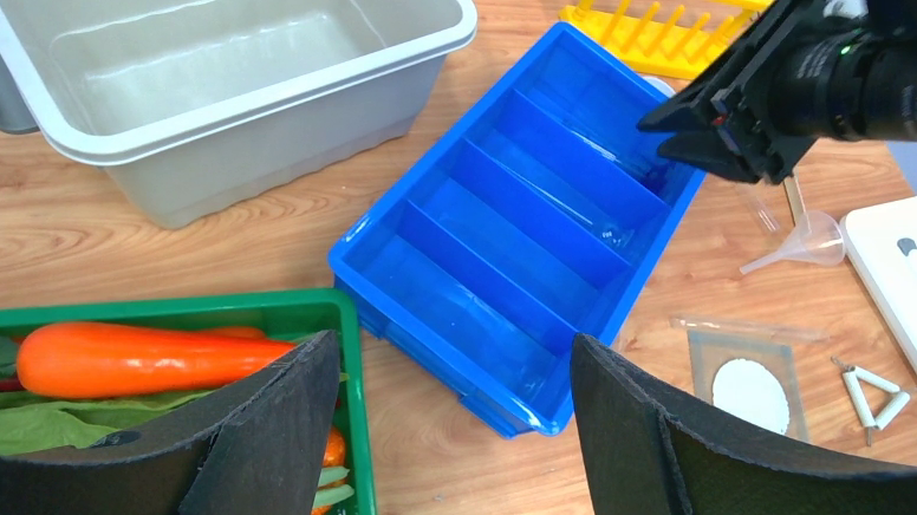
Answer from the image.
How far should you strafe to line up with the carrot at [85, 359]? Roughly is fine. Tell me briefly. 211 millimetres to the left.
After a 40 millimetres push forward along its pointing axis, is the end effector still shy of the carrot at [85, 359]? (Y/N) Y
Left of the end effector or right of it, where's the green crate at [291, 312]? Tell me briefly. left
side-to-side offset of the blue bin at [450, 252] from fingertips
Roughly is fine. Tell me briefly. Looks like 5 millimetres to the left.
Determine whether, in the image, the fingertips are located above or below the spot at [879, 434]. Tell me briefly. The fingertips appear above the spot at [879, 434] in the image.
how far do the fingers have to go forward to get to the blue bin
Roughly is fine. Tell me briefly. 200 millimetres in the pointing direction.
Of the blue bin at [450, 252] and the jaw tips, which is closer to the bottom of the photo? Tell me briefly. The jaw tips are closer to the bottom edge than the blue bin at [450, 252].
